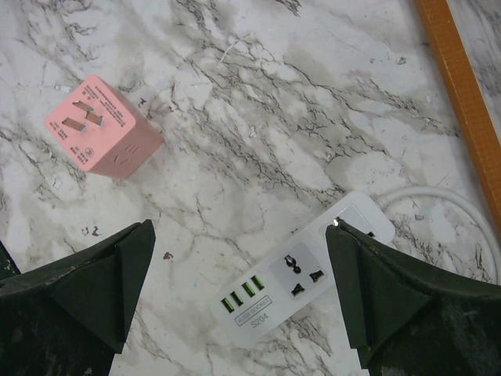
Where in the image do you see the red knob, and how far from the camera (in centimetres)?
There isn't a red knob in this view.
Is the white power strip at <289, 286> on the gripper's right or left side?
Right, as far as I can tell.
